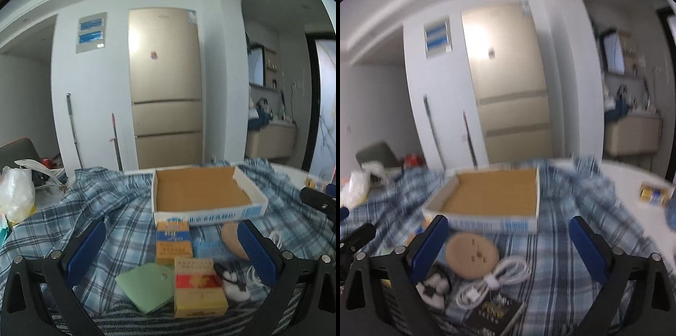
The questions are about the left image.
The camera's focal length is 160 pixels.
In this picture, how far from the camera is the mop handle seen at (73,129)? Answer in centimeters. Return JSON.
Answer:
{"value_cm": 147.3}
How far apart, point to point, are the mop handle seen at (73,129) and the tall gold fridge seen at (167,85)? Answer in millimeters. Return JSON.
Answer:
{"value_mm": 1124}
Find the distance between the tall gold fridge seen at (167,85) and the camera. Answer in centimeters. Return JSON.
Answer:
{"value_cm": 103.0}
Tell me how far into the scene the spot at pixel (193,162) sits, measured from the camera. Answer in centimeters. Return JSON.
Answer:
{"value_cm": 130.2}
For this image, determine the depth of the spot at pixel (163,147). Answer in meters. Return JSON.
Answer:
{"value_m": 1.214}
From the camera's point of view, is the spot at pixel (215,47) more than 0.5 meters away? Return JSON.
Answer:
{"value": true}
